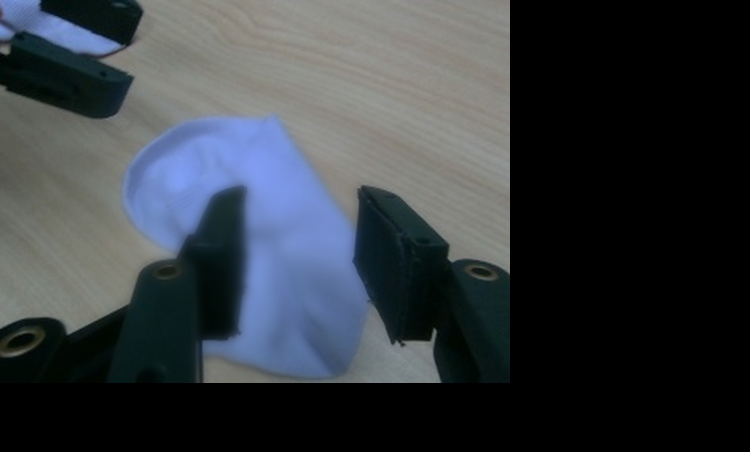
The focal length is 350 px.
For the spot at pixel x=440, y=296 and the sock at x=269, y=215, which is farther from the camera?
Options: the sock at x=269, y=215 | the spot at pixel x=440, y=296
the sock at x=269, y=215

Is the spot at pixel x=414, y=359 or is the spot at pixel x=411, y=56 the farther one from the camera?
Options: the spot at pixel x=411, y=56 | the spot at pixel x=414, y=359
the spot at pixel x=411, y=56

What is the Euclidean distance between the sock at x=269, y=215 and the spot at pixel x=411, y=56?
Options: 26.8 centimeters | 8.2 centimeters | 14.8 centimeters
14.8 centimeters

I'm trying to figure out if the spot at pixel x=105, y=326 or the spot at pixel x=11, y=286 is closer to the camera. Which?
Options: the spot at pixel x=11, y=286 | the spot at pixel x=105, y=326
the spot at pixel x=105, y=326

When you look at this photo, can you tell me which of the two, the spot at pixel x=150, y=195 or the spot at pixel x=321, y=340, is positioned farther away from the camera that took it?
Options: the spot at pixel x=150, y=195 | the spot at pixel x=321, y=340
the spot at pixel x=150, y=195

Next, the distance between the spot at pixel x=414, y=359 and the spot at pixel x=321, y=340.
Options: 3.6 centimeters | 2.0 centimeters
3.6 centimeters

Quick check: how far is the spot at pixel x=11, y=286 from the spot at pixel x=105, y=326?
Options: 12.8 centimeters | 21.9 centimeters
12.8 centimeters

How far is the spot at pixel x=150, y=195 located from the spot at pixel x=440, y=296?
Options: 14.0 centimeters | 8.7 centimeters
14.0 centimeters

